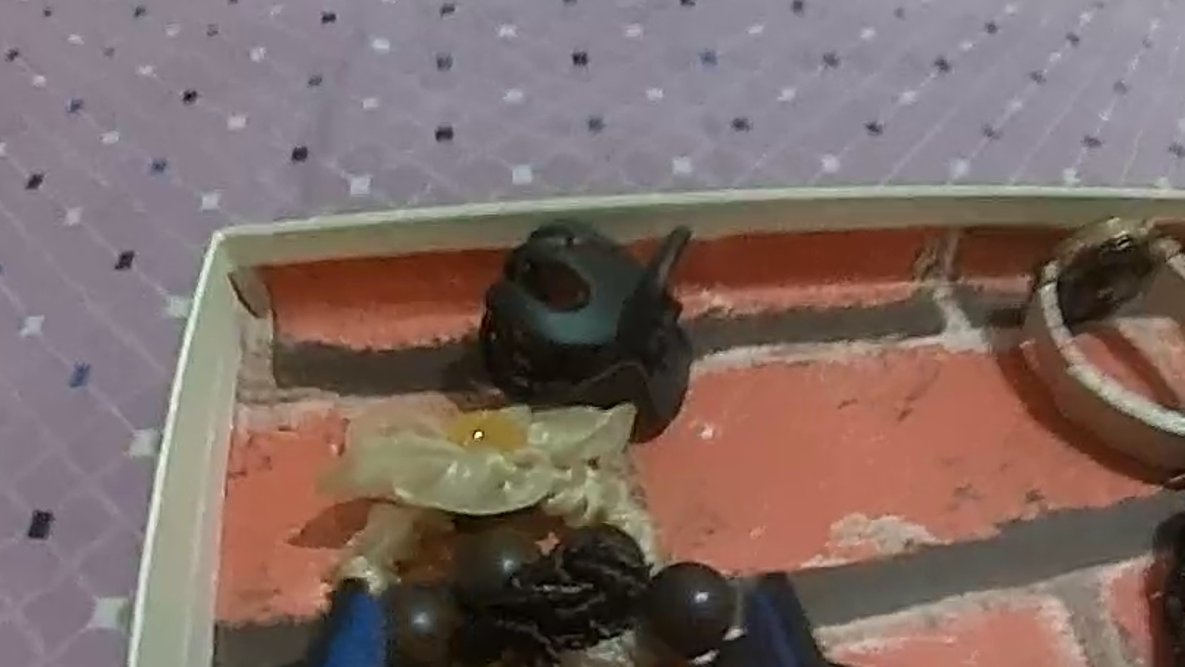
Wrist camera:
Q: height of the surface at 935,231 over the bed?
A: 19 millimeters
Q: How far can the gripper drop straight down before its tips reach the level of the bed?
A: 60 millimeters
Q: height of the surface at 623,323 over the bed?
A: 32 millimeters
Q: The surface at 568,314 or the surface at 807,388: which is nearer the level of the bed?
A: the surface at 807,388
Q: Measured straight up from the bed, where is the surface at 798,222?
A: 24 millimeters
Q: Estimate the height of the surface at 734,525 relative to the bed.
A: 0 millimeters
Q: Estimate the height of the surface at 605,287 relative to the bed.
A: 35 millimeters
